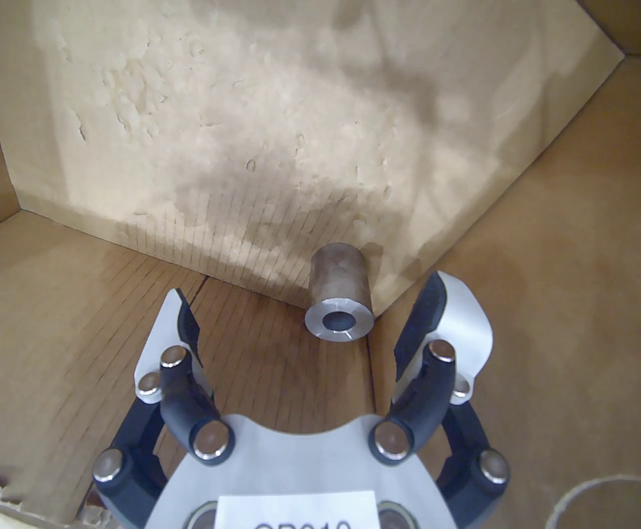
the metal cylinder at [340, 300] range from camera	12.6 centimetres
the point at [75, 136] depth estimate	12.9 centimetres
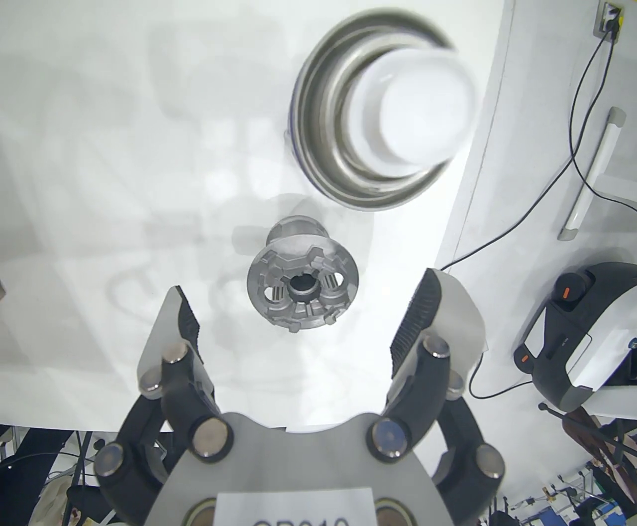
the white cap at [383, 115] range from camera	4.0 centimetres
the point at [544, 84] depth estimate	62.4 centimetres
